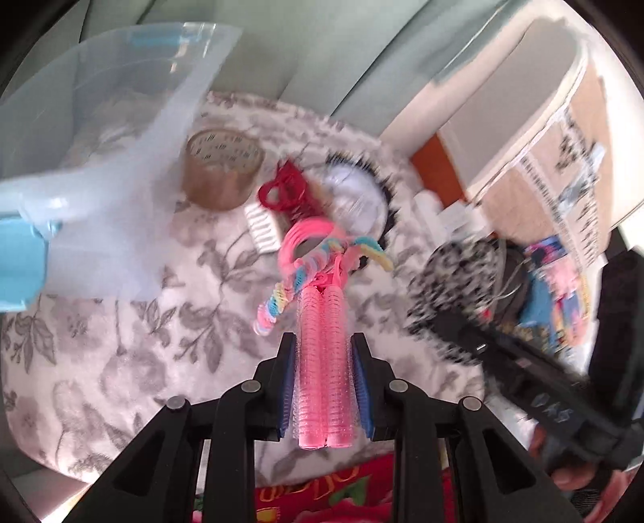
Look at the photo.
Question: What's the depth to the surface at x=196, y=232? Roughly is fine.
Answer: 22 centimeters.

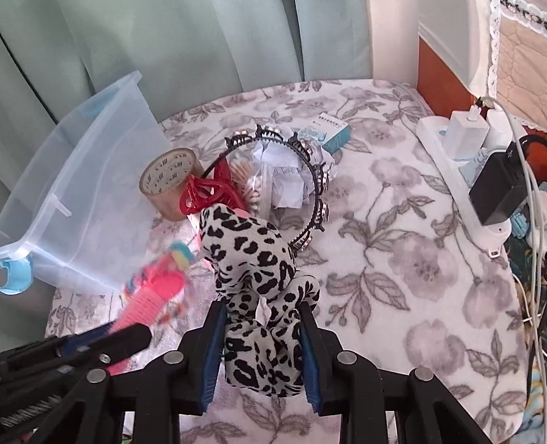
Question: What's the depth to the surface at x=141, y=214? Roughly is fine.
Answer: 31 centimeters.

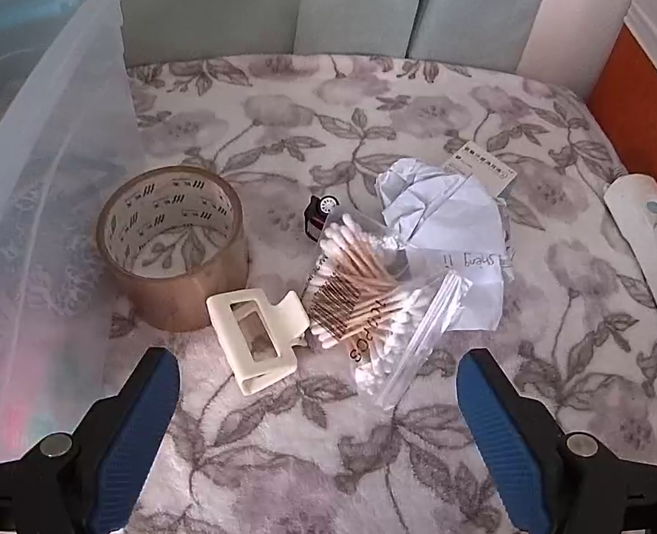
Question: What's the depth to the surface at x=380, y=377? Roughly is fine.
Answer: 23 centimeters.

